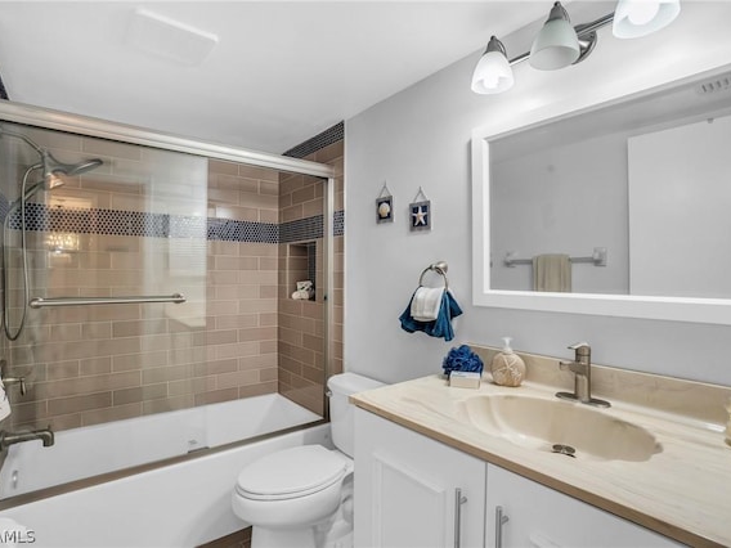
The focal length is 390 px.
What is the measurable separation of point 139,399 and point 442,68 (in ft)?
7.48

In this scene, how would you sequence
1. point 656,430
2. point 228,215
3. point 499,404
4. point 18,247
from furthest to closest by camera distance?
point 228,215, point 18,247, point 499,404, point 656,430

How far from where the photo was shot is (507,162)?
4.97ft

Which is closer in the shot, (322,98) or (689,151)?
(689,151)

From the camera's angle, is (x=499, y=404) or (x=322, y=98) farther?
(x=322, y=98)

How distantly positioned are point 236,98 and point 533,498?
2.13m

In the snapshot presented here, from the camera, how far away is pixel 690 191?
1099 mm

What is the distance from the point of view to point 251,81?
1878 millimetres

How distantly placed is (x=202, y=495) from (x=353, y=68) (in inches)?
83.0

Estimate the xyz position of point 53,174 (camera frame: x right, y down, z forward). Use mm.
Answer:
(-1412, -451, 1726)

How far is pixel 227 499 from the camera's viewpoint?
6.20 ft

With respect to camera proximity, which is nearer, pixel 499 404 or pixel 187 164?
pixel 499 404

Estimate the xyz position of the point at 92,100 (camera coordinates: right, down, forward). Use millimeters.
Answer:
(-1442, -912, 2016)

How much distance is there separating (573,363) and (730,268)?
47cm

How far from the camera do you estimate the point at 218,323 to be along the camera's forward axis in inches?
106

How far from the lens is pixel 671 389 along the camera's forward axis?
3.67ft

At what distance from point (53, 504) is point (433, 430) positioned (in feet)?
5.06

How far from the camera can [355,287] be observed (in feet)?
7.48

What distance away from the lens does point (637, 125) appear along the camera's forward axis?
120 centimetres

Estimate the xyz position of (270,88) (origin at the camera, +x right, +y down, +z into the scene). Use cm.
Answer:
(-48, -93, 195)

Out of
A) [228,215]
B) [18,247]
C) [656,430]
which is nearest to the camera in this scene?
[656,430]

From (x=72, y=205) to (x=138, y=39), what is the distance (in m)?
0.89

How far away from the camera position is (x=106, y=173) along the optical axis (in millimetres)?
1865
